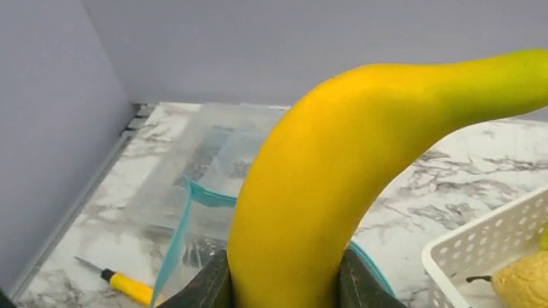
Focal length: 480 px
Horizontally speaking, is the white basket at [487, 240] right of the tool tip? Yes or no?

yes

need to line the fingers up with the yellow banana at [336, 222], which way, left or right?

right

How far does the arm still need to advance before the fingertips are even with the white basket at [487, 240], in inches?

6.6 inches

